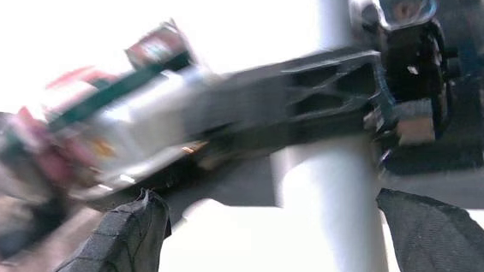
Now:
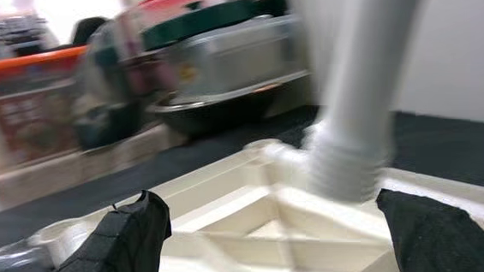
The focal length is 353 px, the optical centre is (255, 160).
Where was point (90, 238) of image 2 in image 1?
on the gripper
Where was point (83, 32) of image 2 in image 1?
out of view
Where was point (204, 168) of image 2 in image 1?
hidden
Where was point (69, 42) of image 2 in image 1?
out of view
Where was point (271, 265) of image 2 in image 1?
out of view
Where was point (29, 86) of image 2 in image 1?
out of view
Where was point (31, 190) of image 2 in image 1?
out of view
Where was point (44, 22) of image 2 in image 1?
out of view
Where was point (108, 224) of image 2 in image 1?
on the gripper
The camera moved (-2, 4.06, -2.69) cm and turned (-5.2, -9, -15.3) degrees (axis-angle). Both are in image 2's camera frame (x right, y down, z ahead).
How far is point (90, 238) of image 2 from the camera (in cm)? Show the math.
In image 1: it moves with the camera, so can't triangulate
Depth ≈ 7.4 cm
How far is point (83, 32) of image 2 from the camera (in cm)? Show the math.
In image 1: out of view, so can't triangulate
Depth ≈ 104.3 cm
